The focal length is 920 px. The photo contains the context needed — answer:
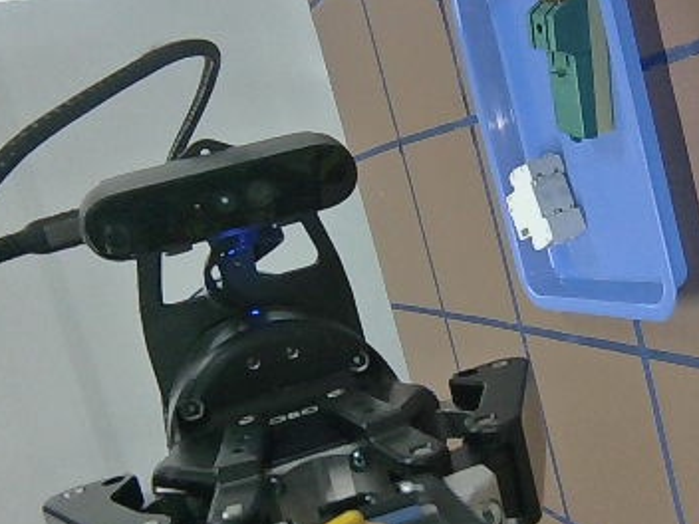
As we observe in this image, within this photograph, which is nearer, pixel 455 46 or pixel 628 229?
pixel 628 229

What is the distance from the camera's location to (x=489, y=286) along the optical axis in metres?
1.072

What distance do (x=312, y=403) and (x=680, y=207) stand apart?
494mm

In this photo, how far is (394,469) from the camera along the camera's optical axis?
8.42 inches

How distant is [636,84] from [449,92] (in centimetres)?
37.0

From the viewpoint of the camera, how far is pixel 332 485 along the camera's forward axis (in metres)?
0.224

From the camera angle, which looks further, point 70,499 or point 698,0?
point 698,0

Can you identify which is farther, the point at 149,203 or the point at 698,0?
the point at 698,0

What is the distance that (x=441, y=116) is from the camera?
106.3cm

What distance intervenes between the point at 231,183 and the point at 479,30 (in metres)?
0.656

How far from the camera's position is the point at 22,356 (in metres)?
2.119

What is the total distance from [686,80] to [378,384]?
451 mm

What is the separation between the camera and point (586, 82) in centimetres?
71.6

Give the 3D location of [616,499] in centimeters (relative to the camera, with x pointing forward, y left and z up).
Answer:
(91.5, -27.4, -24.4)

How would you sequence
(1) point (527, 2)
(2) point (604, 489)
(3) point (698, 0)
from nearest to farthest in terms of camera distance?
1. (3) point (698, 0)
2. (1) point (527, 2)
3. (2) point (604, 489)

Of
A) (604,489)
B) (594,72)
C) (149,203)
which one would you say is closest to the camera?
(149,203)

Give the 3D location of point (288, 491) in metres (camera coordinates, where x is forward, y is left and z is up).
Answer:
(0.224, 0.015, -0.056)

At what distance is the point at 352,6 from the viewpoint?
4.075ft

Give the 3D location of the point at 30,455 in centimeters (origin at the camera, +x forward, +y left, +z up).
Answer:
(213.9, 72.0, -44.0)

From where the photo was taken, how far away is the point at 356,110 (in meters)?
1.352

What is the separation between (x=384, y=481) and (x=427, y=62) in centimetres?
89.0

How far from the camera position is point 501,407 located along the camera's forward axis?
0.752ft

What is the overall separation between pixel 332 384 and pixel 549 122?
23.79 inches
